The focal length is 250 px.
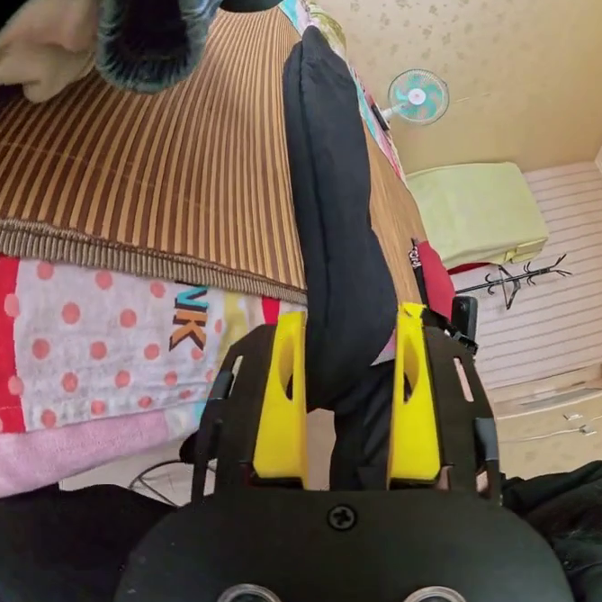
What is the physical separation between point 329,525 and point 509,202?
2884mm

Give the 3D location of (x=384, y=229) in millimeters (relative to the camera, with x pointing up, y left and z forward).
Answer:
(200, -225, 661)

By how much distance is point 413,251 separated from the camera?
937 mm

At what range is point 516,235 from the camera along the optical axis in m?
1.775

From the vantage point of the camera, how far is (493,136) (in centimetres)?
165.6

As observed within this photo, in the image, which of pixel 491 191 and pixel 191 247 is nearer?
pixel 191 247

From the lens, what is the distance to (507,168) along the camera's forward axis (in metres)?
1.893

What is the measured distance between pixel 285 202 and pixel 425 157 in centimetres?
251.4

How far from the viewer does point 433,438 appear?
59mm

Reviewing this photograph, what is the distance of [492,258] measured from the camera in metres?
2.035

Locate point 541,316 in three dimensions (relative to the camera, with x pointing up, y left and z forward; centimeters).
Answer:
(-11.6, -247.1, 184.8)

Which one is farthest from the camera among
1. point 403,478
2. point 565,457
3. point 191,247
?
point 565,457

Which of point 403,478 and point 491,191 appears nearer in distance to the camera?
point 403,478

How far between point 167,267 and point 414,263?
3.083 ft

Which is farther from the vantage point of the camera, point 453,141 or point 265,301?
point 453,141

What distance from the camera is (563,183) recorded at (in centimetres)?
174.1

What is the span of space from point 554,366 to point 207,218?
3.156 meters

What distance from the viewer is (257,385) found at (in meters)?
0.085

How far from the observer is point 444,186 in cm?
214.2

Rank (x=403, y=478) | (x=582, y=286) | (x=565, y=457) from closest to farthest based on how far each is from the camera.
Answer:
(x=403, y=478), (x=565, y=457), (x=582, y=286)

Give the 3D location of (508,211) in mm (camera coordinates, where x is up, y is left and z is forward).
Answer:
(937, -1956, 1830)

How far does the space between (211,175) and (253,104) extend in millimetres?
158

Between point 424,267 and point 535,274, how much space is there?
201.6 centimetres
